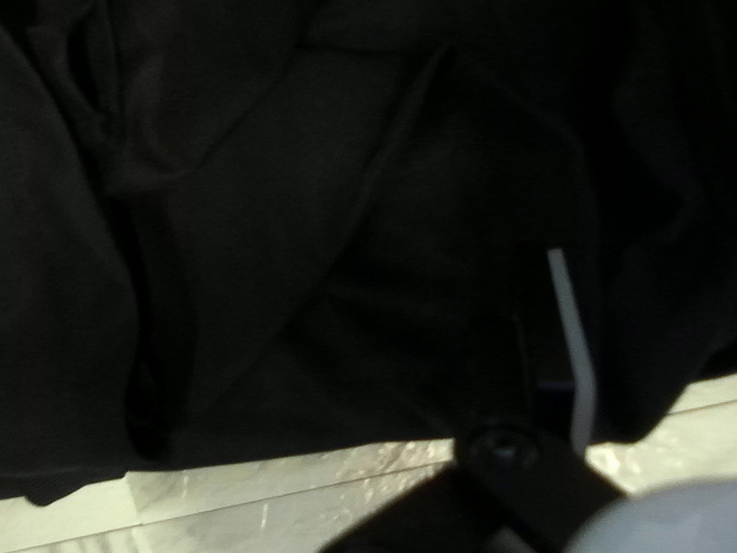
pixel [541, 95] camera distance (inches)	8.6
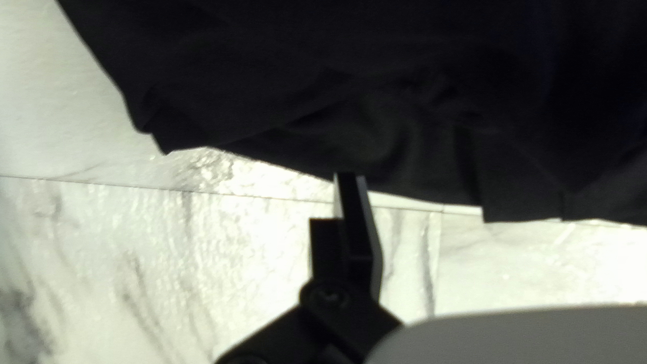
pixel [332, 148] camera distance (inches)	9.1
